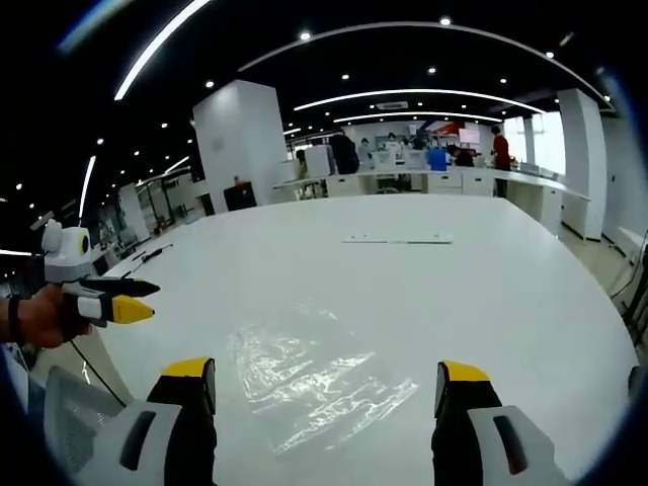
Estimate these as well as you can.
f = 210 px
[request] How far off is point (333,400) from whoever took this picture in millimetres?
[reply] 196 mm.
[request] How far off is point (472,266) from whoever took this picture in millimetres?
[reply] 364 mm.
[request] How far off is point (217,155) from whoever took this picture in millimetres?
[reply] 2500 mm.
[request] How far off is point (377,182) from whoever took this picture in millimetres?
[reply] 4223 mm.
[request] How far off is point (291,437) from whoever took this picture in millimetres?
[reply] 157 mm.
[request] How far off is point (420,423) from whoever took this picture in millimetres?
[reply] 147 mm.
